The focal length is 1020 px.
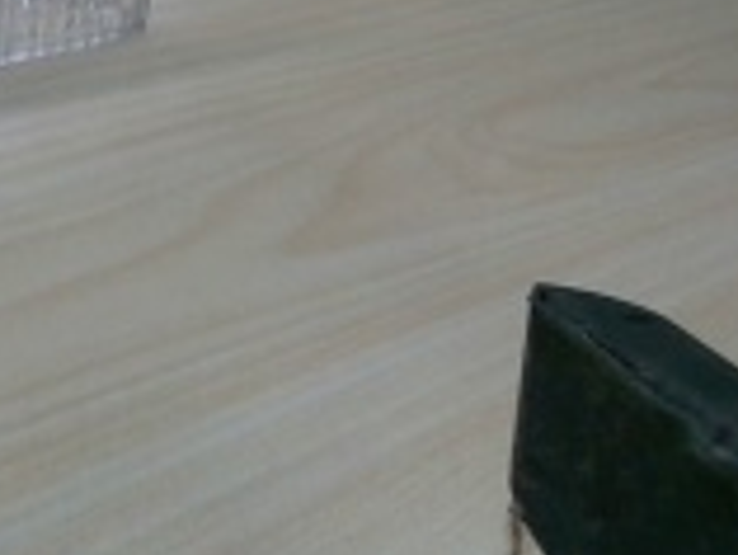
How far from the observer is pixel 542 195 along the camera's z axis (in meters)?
0.263

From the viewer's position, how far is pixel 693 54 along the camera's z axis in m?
0.363

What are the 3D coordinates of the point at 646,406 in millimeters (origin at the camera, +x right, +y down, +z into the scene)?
(20, 10, 83)

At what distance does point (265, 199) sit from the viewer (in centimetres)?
23.2

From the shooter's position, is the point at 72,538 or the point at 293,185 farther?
the point at 293,185

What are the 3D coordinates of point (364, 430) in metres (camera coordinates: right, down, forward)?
(-0.002, 0.027, 0.181)

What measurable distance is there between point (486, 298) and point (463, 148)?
64 mm

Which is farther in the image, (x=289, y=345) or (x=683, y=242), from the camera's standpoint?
(x=683, y=242)

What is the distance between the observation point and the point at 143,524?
151mm

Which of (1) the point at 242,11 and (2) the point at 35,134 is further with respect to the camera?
(1) the point at 242,11

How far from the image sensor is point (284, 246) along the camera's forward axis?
22.0 cm

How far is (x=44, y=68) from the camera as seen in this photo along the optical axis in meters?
0.259

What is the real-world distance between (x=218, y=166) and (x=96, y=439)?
0.307ft

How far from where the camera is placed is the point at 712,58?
36.4cm

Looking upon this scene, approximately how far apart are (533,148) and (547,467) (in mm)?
194

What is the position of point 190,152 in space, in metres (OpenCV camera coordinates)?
(-0.043, -0.030, 0.241)

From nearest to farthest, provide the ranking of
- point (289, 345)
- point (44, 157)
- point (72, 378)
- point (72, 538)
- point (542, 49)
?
1. point (72, 538)
2. point (72, 378)
3. point (289, 345)
4. point (44, 157)
5. point (542, 49)

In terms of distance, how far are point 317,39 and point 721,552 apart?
0.255 meters

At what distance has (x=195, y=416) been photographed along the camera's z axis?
0.173 metres

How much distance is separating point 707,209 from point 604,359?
0.200 meters

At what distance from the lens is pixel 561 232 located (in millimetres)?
252

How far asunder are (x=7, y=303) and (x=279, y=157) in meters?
0.088

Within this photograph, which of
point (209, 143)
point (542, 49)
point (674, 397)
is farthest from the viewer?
point (542, 49)
